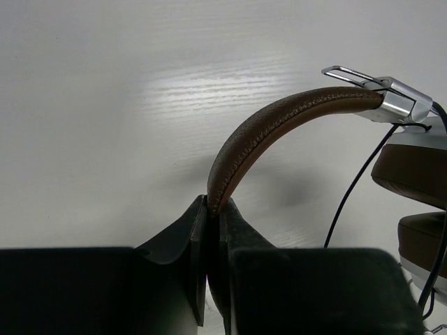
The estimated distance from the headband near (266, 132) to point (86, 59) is 17.2 centimetres.
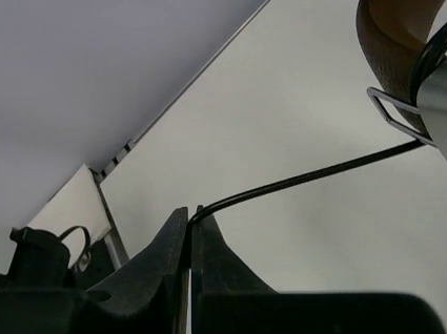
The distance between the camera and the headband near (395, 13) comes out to 15.7 centimetres.
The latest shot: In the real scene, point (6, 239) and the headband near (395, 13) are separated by 38.0 centimetres, point to point.
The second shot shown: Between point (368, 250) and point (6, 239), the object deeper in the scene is point (6, 239).
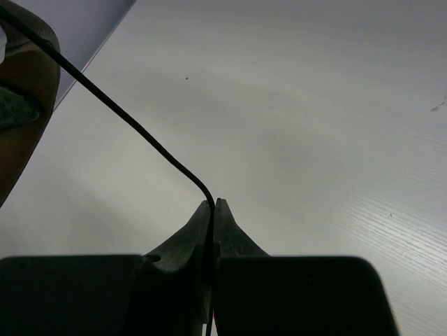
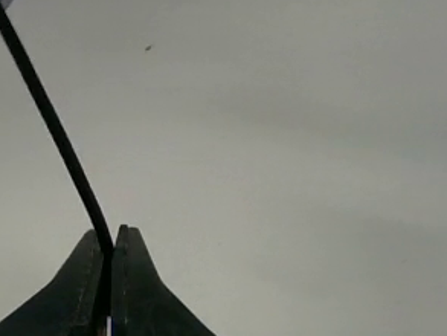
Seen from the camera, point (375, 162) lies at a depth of 30.0 centimetres.
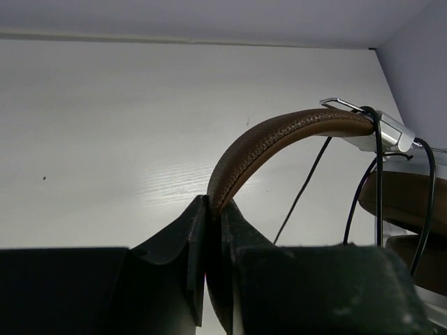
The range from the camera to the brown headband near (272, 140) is 12.2 centimetres.
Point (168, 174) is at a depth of 48.2 centimetres.
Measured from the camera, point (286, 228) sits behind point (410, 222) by 36.2 centimetres.
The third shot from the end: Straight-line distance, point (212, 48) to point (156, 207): 30.0 centimetres.
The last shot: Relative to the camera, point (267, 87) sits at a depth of 60.8 centimetres.
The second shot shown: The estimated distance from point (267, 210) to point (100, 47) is 38.0 centimetres.
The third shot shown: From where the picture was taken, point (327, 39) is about 42.2 centimetres away.
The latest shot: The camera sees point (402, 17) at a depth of 67.1 centimetres.
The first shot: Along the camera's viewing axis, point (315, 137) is 26.9 centimetres out.
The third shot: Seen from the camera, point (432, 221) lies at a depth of 28.8 centimetres.
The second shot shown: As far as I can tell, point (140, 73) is 66.4 centimetres from the camera.
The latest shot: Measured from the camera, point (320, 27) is 64.2 centimetres away.
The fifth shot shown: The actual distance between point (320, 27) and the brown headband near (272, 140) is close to 64.7 centimetres.
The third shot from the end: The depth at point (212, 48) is 50.0 centimetres.
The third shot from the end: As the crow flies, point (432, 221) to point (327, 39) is 29.6 centimetres.
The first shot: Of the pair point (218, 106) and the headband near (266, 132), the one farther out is point (218, 106).
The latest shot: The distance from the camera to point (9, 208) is 39.3 centimetres.
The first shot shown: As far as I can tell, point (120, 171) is 21.9 centimetres from the camera.
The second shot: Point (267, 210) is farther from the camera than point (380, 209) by 7.0 centimetres.
